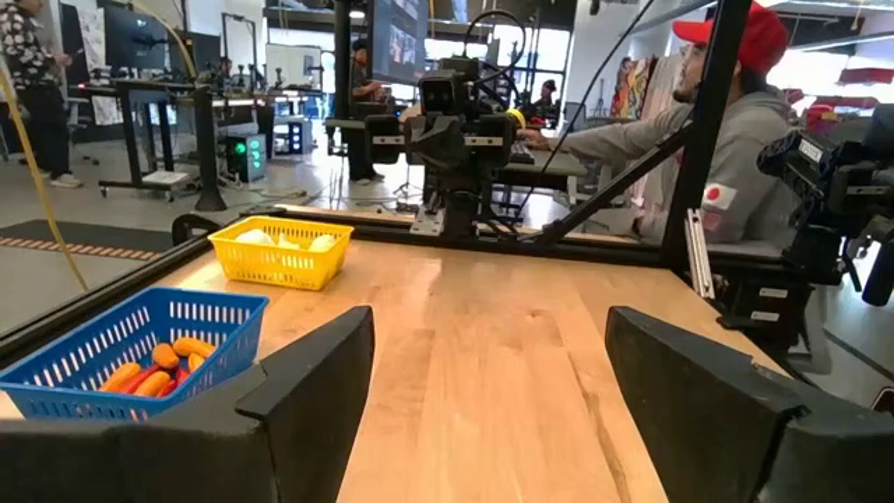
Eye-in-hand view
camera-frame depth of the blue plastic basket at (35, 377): 29 centimeters
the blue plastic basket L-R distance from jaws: left by 28 centimeters
